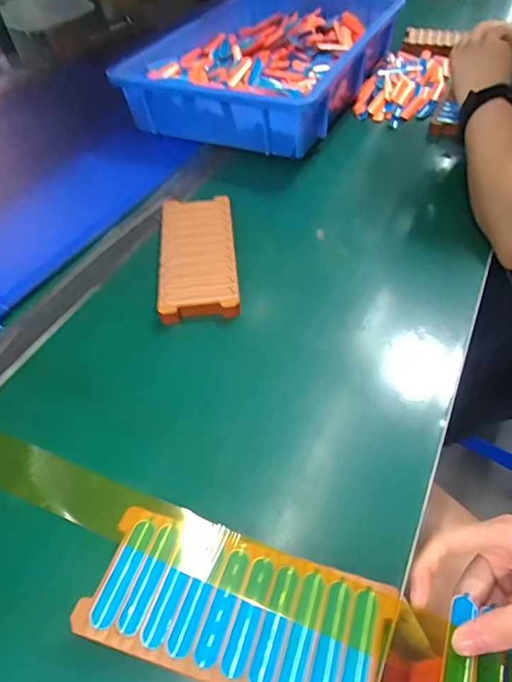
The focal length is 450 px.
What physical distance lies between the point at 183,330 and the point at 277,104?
0.987ft

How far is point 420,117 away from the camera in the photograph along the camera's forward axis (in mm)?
663

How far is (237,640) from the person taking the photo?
23.8 cm

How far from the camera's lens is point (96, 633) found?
0.245 m

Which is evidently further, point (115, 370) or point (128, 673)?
point (115, 370)

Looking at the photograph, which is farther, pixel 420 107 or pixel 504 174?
pixel 420 107

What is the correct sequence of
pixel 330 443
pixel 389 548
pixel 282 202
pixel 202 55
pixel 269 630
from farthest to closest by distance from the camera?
pixel 202 55
pixel 282 202
pixel 330 443
pixel 389 548
pixel 269 630

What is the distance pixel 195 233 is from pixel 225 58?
1.387 feet

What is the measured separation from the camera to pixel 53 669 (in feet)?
0.837

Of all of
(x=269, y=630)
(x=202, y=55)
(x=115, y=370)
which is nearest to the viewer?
(x=269, y=630)

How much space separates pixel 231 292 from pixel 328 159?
0.302 meters

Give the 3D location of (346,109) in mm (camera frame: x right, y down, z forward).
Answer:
(138, -346, 687)

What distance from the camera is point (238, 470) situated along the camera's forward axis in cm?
31.5

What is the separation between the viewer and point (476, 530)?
0.229 metres

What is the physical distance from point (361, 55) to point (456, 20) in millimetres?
1098

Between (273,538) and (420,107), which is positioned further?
(420,107)

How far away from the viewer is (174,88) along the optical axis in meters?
0.586

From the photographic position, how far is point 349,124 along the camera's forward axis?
26.22 inches

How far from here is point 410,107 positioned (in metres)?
0.669

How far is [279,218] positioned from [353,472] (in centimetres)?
31.4

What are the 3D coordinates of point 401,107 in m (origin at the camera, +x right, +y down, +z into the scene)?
(0.218, -0.345, 0.672)

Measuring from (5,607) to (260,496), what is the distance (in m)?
0.173

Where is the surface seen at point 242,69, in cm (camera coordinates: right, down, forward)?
(-1.6, -36.9, 64.0)
